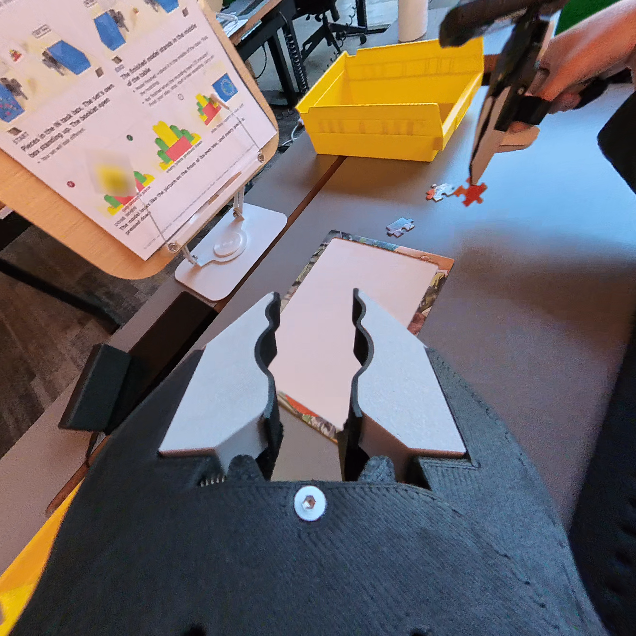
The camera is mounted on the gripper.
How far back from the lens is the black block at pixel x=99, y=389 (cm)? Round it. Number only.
41
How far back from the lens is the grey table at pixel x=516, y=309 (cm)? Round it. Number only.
33
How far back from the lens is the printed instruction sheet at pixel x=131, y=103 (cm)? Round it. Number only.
31
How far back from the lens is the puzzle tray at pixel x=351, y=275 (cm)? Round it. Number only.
43
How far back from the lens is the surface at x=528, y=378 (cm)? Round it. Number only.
30
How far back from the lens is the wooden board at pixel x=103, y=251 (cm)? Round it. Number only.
33
